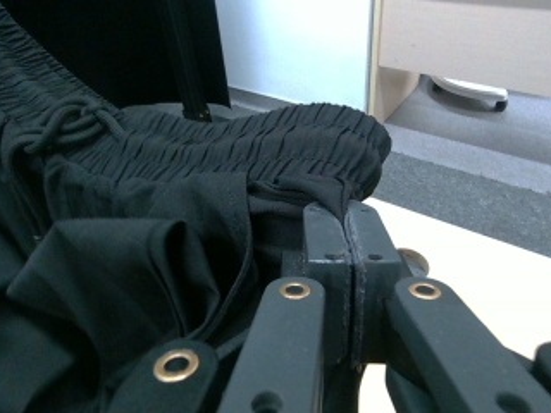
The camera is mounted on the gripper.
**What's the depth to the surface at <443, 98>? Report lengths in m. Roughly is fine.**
1.80

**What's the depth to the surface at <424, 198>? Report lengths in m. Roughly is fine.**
1.30

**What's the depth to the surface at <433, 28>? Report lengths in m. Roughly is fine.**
1.23

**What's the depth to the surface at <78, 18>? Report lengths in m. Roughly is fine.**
1.30

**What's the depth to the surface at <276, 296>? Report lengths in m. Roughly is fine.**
0.07

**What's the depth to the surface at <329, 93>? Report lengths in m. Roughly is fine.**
1.64

